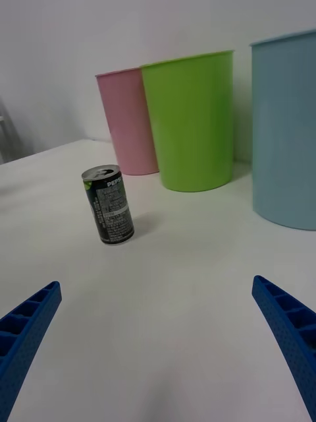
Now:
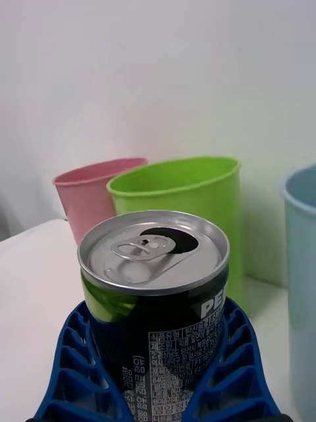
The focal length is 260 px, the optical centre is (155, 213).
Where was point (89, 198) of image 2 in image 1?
[123, 83]
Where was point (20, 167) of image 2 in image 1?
[52, 91]
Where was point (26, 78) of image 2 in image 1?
out of view
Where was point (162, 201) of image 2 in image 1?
[178, 65]
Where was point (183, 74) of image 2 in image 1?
out of view
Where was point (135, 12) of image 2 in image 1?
out of view
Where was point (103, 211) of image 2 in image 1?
[133, 95]
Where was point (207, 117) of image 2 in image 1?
[217, 20]
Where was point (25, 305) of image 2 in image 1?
[68, 179]
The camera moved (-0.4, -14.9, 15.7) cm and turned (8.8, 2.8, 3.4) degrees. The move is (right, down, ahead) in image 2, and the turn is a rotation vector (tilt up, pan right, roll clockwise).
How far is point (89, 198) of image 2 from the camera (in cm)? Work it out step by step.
In image 1: (123, 83)
Lens distortion: small
With the camera's turn undone = (123, 83) rotated by (-8.8, -2.8, -3.4) degrees = (106, 131)
Parallax in y = 131 - 198 = -67 px
Pixels from centre = 131 - 213 = -82 px
Depth = (focal length * move down - pixels from centre * move ahead) / parallax = (260 * (-14.9) - (-82) * 15.7) / (-67) = (-3874 - (-1287.4)) / (-67) = -2586.6 / (-67) = 38.6 cm
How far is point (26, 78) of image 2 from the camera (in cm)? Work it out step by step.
In image 1: out of view, so can't triangulate
Estimated depth: about 71.5 cm
